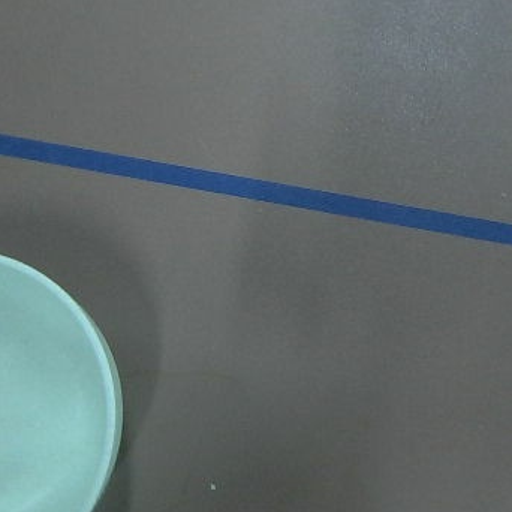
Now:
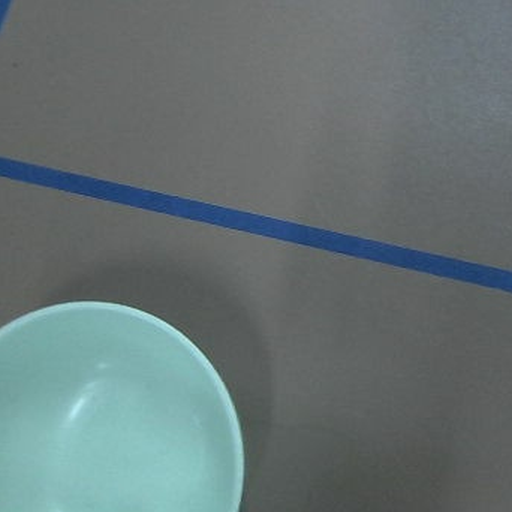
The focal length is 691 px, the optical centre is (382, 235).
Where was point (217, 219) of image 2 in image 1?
[93, 162]
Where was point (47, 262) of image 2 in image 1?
out of view
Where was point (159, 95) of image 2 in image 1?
[24, 31]
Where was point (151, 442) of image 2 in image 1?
[28, 397]
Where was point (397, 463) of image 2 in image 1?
[292, 404]
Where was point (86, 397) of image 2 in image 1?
out of view
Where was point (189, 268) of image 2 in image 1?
[64, 215]
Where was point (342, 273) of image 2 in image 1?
[228, 213]
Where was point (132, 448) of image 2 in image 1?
[7, 405]
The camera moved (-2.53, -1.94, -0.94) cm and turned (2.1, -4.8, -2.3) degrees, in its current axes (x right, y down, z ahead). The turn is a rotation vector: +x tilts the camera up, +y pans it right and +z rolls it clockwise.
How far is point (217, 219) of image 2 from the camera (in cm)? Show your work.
Match in image 1: (93, 162)
Lens distortion: small
With the camera's turn undone = (93, 162) rotated by (-2.1, 4.8, 2.3) degrees = (162, 179)
Parallax in x = 162 − 217 = -55 px
Pixels from centre = 162 − 382 = -220 px
Depth = (focal length × move right − pixels from centre × move ahead) ÷ parallax = (691 × (-2.53) − (-220) × (-0.94)) ÷ (-55) = (-1748.23 − 206.8) ÷ (-55) = -1955.03 ÷ (-55) = 35.5 cm
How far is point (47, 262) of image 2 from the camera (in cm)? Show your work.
Match in image 1: out of view, so can't triangulate
Depth by eye ≈ 35.2 cm
